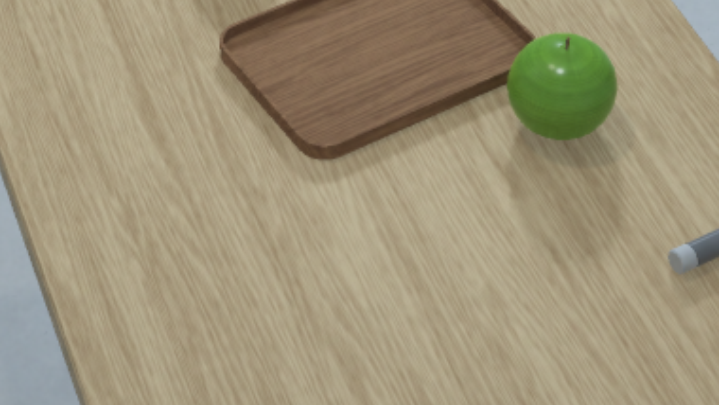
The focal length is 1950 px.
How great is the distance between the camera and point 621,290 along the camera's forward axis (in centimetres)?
127.7

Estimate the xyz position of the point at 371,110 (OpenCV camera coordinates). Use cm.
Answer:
(0.9, -6.5, 138.4)

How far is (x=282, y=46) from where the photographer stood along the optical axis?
4.690 ft

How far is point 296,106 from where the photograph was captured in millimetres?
1385

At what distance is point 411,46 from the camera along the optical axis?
56.38 inches

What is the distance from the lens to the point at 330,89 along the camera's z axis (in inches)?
55.05

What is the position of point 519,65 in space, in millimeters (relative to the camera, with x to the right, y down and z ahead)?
(110, -94, 1342)

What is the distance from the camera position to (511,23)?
4.734 ft

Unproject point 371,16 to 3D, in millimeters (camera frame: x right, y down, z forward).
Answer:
(9, -139, 1454)

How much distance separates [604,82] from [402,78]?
156 millimetres

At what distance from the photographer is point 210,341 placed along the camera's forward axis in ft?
4.068

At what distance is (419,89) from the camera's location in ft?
4.593

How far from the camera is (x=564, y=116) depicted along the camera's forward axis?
1.328 m
